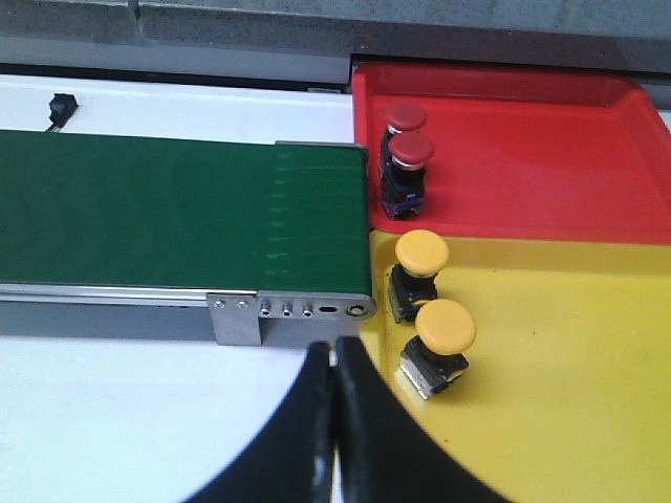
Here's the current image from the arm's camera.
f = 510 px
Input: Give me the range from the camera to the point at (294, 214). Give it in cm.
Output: Depth: 38.6 cm.
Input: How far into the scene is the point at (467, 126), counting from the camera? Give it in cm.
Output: Looks like 56.3 cm.
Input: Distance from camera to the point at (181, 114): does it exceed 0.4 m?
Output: Yes
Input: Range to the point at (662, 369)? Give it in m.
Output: It's roughly 0.391 m from the lens.
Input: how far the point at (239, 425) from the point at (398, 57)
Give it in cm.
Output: Best guess: 41.3 cm.
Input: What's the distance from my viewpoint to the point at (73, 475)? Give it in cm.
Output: Somewhere near 33.1 cm.
